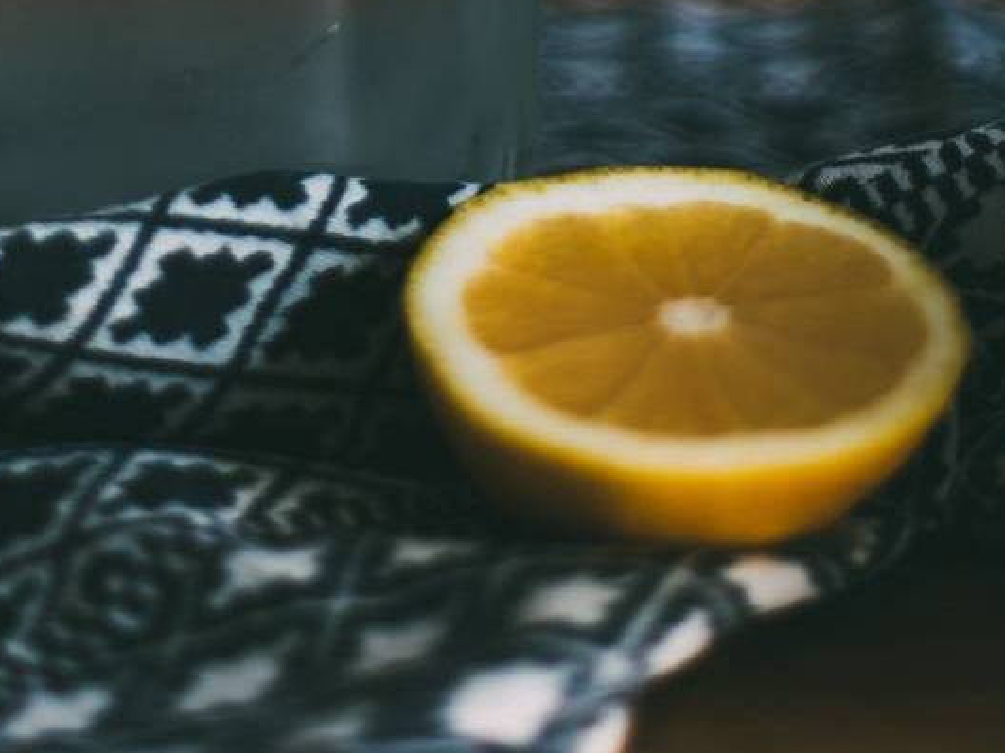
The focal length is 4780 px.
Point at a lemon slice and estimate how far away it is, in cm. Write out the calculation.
Position in the image: (682, 352)
Endpoints: (411, 328), (956, 375)
Apparent size = sqrt((956 - 411)^2 + (375 - 328)^2) = 547 px
Physical size: about 6.6 cm
Depth = focal length * physical size / apparent size = 4780 * 6.6 / 547 = 57.7 cm
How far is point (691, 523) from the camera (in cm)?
55.8
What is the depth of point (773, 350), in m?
0.577
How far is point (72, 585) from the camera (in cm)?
56.0
